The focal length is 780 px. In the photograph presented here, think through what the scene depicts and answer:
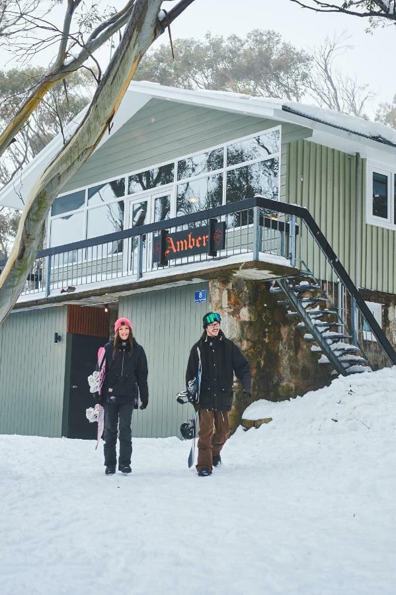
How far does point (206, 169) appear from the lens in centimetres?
1457

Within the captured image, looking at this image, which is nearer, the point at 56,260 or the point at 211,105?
the point at 211,105

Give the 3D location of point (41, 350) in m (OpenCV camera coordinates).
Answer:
(-3.28, 1.10, 16.27)

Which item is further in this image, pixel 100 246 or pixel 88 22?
pixel 100 246

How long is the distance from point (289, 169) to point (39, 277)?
7.04m

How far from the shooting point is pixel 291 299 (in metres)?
12.3

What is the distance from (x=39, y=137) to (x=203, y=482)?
78.4 feet

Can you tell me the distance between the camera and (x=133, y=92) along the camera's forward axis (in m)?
15.3

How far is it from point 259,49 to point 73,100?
975cm

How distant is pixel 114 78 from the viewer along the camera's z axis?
6.62 metres

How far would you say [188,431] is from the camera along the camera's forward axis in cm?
934

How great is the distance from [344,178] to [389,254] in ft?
5.67

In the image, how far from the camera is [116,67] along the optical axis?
662 centimetres

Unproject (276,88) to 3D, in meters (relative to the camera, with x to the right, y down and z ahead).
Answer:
(3.50, -9.28, 34.53)

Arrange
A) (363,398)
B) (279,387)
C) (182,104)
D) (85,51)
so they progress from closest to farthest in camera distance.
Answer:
(85,51), (363,398), (279,387), (182,104)

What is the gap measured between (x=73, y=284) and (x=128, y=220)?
1865 mm

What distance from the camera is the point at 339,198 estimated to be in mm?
13984

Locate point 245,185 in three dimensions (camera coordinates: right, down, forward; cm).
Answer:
(84, -199, 1377)

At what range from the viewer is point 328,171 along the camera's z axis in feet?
45.5

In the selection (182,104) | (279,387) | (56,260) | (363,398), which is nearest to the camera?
(363,398)

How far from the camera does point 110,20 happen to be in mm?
8625

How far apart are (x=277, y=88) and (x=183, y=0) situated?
2866 cm

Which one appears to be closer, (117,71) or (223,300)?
(117,71)
